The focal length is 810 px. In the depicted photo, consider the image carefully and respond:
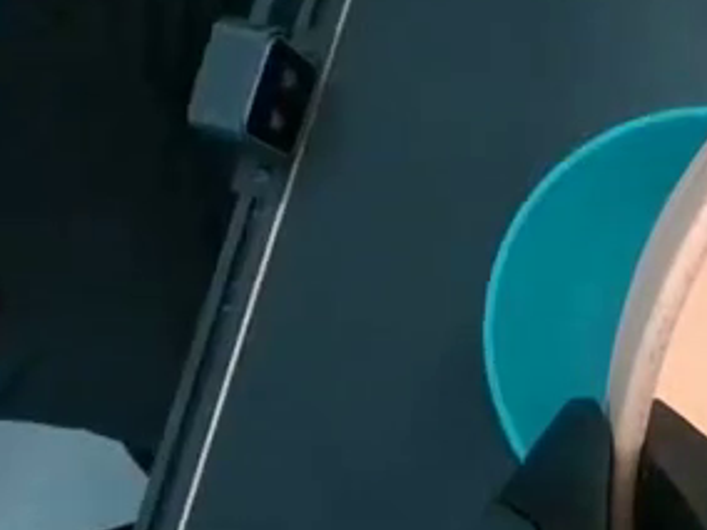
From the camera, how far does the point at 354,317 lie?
0.351 meters

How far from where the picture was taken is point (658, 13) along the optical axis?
1.061 ft

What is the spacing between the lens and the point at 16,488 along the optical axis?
1.321 m

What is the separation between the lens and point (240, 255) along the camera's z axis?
0.371 meters

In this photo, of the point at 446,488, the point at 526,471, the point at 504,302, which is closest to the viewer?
the point at 526,471

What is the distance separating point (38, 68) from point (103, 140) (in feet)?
0.221

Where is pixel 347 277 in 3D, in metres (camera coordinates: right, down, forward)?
(-0.001, 0.006, 0.354)

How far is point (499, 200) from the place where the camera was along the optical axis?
0.337 m

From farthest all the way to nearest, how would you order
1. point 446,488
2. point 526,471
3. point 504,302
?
point 446,488 > point 504,302 > point 526,471

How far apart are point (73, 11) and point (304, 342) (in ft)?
1.331

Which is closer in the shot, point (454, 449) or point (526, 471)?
point (526, 471)

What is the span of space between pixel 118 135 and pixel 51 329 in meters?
0.150

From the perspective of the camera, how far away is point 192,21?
65.0 cm

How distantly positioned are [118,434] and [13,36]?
304mm

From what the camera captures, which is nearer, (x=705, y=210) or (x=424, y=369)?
(x=705, y=210)

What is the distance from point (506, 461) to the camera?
0.324 metres

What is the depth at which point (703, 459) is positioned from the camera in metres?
0.077

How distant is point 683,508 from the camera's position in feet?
0.223

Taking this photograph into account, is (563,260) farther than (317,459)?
No

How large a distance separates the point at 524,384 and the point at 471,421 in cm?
6.7

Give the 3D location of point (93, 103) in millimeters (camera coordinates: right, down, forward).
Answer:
(-182, -117, 645)

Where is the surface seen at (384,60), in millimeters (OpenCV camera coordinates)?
(15, -89, 359)

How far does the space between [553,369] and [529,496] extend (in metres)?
0.215
